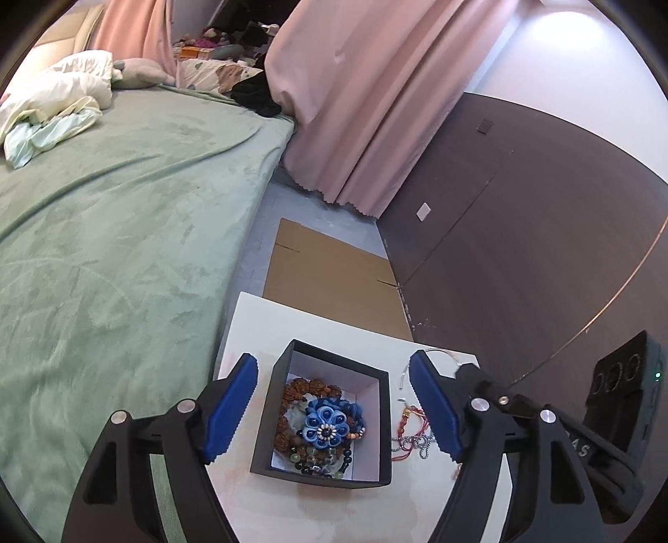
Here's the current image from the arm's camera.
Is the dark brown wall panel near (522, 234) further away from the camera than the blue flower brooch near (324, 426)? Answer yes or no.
yes
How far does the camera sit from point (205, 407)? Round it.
8 centimetres
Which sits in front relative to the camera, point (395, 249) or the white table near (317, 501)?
the white table near (317, 501)
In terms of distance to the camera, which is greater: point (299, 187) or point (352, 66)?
point (299, 187)
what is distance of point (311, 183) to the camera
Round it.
155 centimetres
